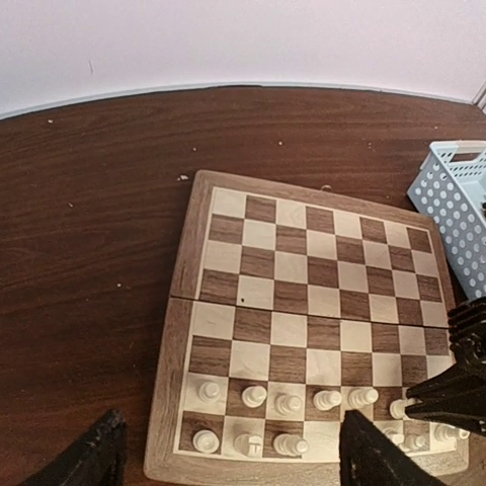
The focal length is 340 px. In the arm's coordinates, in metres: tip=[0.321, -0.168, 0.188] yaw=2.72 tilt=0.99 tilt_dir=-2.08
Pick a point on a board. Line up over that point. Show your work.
Board: at (306, 293)
Going straight down, the gripper lands at: (205, 437)
Error right in the image ≈ 0.083 m
Error up in the image ≈ 0.120 m
Image right, in the arm's axes = (cos(yaw), sin(yaw)) = (cos(2.72), sin(2.72)) = (-0.912, 0.409)
Image up, in the arm's axes = (-sin(yaw), cos(yaw)) = (-0.409, -0.912)
Move = error right × image right + error up × image up = 0.083 × (-0.912, 0.409) + 0.120 × (-0.409, -0.912) = (-0.125, -0.075) m
New position = tip + move = (0.321, -0.168) + (-0.125, -0.075) = (0.196, -0.243) m
Distance to move = √((-0.125)² + (-0.075)²) = 0.146 m
Lined up before the move (within 0.02 m)? 0.146 ≥ 0.02, so no
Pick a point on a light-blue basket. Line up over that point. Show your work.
Light-blue basket: at (450, 191)
Going straight down, the gripper lands at: (205, 437)
Error right in the image ≈ 0.265 m
Error up in the image ≈ 0.234 m
Image right, in the arm's axes = (cos(yaw), sin(yaw)) = (cos(2.72), sin(2.72)) = (-0.912, 0.409)
Image up, in the arm's axes = (-sin(yaw), cos(yaw)) = (-0.409, -0.912)
Move = error right × image right + error up × image up = 0.265 × (-0.912, 0.409) + 0.234 × (-0.409, -0.912) = (-0.337, -0.105) m
New position = tip + move = (0.321, -0.168) + (-0.337, -0.105) = (-0.016, -0.273) m
Distance to move = √((-0.337)² + (-0.105)²) = 0.353 m
Lined up before the move (within 0.02 m)? 0.353 ≥ 0.02, so no
